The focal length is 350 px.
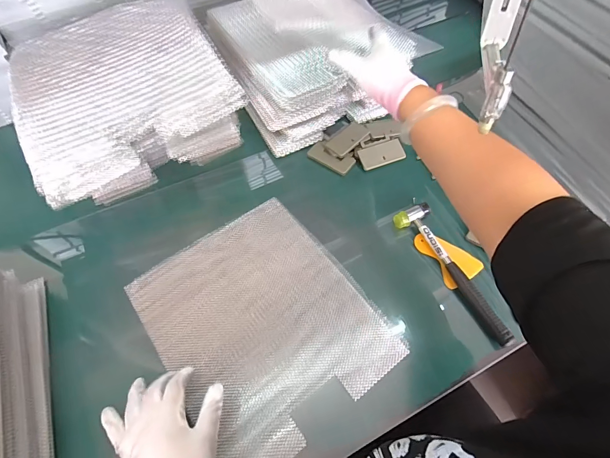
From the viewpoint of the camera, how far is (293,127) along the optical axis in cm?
63.6

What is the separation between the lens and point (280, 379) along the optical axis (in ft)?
1.524

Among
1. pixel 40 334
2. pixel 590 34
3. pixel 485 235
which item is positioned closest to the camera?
pixel 485 235

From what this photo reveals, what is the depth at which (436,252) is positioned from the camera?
0.535 m

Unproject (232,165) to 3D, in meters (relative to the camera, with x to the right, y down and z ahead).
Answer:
(-0.150, -0.131, 0.728)

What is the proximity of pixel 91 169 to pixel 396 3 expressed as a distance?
93.2 cm

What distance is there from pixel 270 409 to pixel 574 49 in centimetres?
62.0

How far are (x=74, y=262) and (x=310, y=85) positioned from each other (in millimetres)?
769

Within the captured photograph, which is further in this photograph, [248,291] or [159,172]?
[159,172]

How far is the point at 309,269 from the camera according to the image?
535 millimetres

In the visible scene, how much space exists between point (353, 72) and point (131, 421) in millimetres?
497

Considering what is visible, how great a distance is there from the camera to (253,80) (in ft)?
2.111

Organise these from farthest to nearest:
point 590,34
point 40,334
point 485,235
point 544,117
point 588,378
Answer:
point 544,117 > point 40,334 > point 590,34 > point 485,235 > point 588,378

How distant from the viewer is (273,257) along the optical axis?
21.66 inches

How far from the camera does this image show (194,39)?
0.509 metres

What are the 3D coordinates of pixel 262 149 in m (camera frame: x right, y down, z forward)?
(-0.087, -0.165, 0.727)

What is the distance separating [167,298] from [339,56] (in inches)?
16.47

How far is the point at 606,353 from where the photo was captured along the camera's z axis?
0.212m

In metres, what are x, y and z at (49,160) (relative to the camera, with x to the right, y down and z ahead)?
(-0.334, -0.089, 0.468)

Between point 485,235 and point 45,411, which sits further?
point 45,411

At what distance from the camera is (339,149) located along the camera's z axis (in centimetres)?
64.1

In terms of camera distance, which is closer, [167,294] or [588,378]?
[588,378]

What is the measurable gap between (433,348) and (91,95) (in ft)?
2.287
